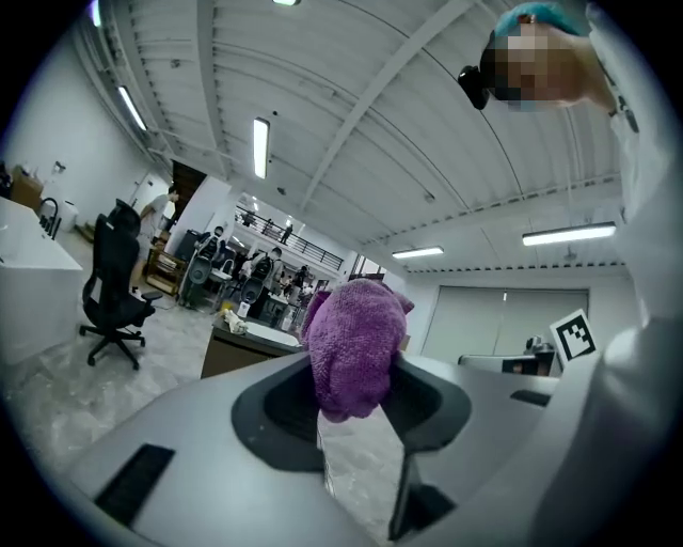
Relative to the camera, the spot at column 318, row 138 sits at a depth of 1676 mm.
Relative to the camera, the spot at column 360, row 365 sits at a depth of 69 mm.
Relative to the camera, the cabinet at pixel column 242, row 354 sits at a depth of 869 mm.
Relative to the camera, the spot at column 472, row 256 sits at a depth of 2813 mm.
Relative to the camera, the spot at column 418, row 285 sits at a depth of 4672 mm.
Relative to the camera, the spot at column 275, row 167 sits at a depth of 2460 mm.
